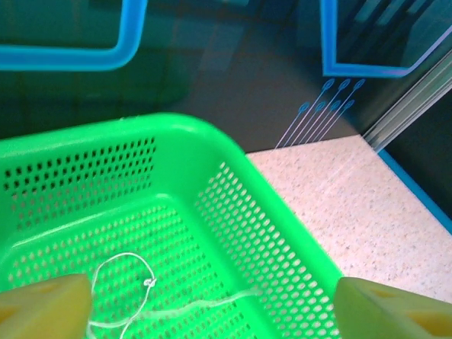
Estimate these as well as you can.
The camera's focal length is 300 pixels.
The gripper needs to line up with the bright green perforated plastic basket at (x=155, y=126); what side-to-side move does that take? In millimeters, please. Digits only. Positive means right.

-55

Would the gripper still be short of the bright green perforated plastic basket at (x=155, y=126) after advancing 90 millimeters in the direction it points?

yep

